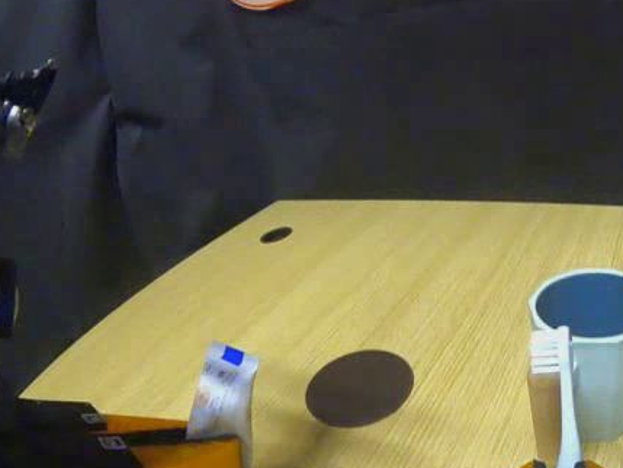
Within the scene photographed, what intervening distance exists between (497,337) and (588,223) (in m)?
0.24

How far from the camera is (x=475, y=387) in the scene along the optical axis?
317 mm

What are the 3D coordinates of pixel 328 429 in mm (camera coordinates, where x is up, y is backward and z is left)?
(-166, -336, -1)

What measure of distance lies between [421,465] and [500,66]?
0.47 meters

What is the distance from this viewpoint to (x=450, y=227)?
57.8 centimetres

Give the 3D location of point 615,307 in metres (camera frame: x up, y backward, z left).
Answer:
(-0.053, -0.245, -0.189)

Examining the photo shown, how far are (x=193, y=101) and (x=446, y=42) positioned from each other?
49.8cm

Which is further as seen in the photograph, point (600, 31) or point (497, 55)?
point (497, 55)

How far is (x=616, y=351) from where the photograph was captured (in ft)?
0.62

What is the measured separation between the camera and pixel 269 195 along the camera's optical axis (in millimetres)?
880

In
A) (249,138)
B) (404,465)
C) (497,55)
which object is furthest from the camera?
(249,138)

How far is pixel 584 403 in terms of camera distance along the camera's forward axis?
0.700 ft

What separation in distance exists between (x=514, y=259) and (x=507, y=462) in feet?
0.91

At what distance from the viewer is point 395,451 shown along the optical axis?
0.955 ft

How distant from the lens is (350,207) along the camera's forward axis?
0.75 metres

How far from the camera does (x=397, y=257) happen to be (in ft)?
1.80

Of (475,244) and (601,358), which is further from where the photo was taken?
(475,244)

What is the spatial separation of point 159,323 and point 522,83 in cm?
57.3

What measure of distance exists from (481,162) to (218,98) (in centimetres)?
48.9

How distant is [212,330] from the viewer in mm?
543

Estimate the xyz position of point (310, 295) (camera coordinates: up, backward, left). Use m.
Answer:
(-0.078, -0.537, 0.003)

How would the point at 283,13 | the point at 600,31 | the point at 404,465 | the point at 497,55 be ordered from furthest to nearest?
the point at 283,13 → the point at 497,55 → the point at 600,31 → the point at 404,465

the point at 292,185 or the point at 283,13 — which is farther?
the point at 292,185
